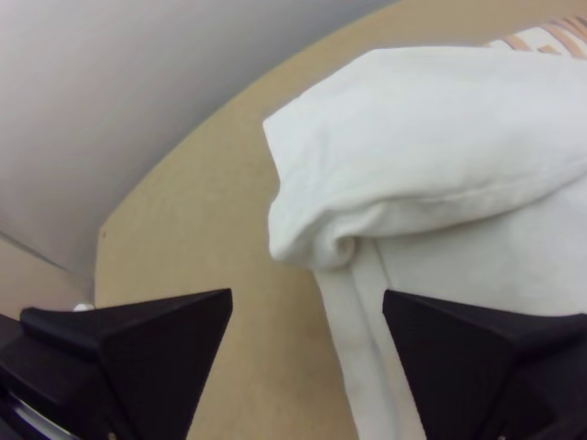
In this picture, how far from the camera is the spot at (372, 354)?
122 mm
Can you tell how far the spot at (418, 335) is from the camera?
77 mm
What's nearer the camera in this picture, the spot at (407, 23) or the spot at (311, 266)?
the spot at (311, 266)
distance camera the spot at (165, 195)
278 mm
